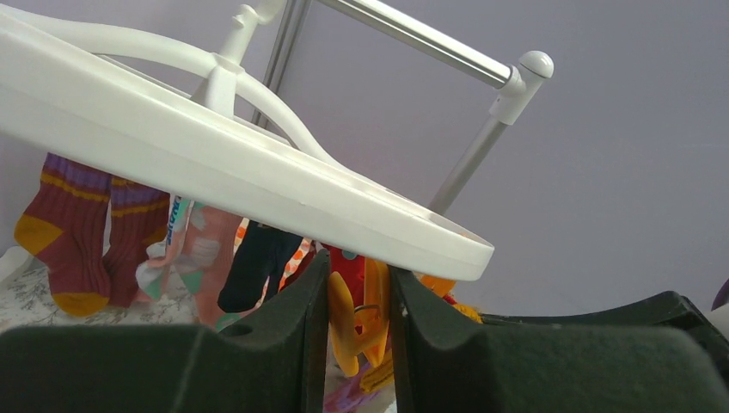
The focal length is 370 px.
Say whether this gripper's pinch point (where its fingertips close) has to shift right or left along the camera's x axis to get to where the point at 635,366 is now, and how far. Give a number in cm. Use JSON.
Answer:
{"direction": "right", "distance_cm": 2.6}

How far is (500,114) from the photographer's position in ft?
1.096

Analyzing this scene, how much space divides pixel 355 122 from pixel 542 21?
36.3cm

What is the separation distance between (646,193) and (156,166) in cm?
65.5

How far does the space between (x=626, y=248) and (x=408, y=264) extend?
2.002ft

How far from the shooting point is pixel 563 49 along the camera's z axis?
21.57 inches

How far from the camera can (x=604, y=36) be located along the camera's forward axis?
520 mm

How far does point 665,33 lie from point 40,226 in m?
0.817

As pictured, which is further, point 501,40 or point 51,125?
point 501,40

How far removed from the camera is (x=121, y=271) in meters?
0.515

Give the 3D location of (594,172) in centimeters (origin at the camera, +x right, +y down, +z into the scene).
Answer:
(35.3, -5.9, 56.7)

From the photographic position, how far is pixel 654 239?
0.552 meters

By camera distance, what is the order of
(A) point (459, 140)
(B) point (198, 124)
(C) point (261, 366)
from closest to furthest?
(C) point (261, 366) → (B) point (198, 124) → (A) point (459, 140)

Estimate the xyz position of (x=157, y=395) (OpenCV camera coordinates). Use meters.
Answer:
(-0.017, 0.015, 0.031)

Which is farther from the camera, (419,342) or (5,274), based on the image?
(5,274)

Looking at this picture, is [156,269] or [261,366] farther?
[156,269]

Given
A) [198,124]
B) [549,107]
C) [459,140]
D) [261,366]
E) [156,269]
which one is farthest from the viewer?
[459,140]

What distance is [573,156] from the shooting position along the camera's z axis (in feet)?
1.888

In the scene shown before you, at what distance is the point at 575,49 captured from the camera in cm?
54.1

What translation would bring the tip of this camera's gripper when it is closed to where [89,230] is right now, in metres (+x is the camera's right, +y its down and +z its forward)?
(-0.330, 0.005, 0.290)

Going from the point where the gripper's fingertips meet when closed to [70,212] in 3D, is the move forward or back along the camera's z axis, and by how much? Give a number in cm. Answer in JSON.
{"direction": "forward", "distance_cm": 26.8}

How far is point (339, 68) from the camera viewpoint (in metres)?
0.731

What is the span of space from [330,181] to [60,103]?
0.051m

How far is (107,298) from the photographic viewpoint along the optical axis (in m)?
0.527

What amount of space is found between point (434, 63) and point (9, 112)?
653 millimetres

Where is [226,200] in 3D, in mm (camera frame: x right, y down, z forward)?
(-30, -2, 79)

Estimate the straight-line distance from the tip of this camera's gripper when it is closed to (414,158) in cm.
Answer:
57.3
